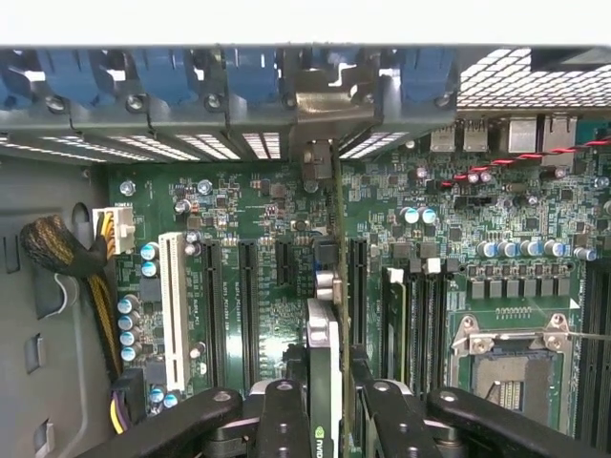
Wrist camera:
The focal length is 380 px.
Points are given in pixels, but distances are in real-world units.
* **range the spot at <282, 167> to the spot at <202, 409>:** 5.7 inches
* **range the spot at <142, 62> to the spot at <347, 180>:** 5.6 inches
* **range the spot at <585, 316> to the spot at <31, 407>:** 11.6 inches
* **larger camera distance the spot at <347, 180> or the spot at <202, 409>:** the spot at <347, 180>
